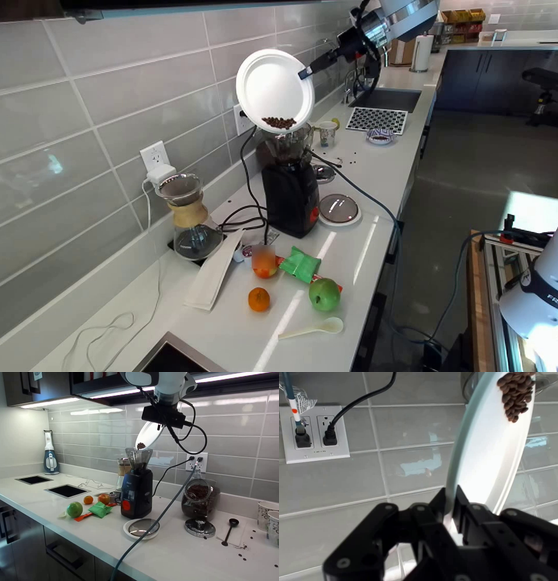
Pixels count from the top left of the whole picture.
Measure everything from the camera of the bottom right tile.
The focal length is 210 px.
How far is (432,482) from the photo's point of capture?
1.660 ft

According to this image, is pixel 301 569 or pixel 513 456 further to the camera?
pixel 301 569

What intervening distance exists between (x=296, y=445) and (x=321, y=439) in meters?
0.047

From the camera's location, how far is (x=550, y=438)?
0.695 m

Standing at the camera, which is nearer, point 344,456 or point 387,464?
point 344,456

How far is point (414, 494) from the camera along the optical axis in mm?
483

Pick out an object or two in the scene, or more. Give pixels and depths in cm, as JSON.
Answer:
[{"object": "white plate", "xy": [491, 444], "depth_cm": 21.3}]

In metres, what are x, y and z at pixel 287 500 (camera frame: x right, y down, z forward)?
(-0.240, 0.044, 0.381)

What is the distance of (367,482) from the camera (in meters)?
0.445

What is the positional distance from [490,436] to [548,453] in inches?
22.82

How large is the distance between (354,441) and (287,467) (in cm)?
13.8

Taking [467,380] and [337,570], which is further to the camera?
[467,380]

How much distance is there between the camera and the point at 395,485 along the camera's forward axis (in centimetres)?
46.8

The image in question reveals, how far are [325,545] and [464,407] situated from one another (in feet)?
1.555

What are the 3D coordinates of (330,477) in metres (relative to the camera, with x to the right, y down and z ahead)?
(-0.176, 0.002, 0.417)

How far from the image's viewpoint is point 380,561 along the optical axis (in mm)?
86

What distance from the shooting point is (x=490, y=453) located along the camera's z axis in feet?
0.713

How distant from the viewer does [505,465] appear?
0.245 meters
